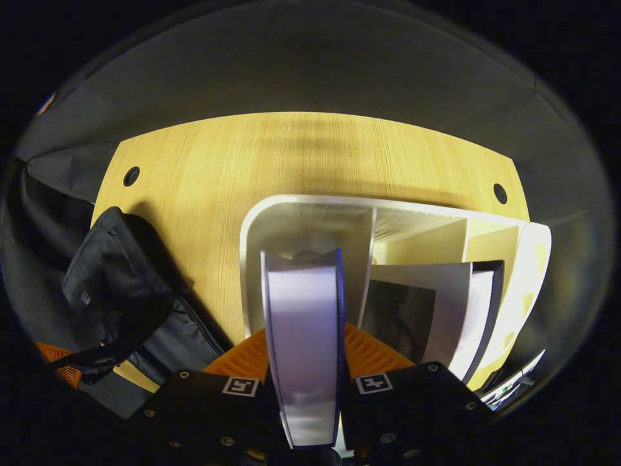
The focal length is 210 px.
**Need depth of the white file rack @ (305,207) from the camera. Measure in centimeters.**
I'd say 14.5 centimeters.

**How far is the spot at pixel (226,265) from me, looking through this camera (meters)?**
Roughly 0.305 meters.

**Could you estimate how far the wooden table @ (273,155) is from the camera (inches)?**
13.2 inches, roughly.

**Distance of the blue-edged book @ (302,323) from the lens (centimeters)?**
It's 9.4 centimeters away.

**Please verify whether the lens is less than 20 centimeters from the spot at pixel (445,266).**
Yes

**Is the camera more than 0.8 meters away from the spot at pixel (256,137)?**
No

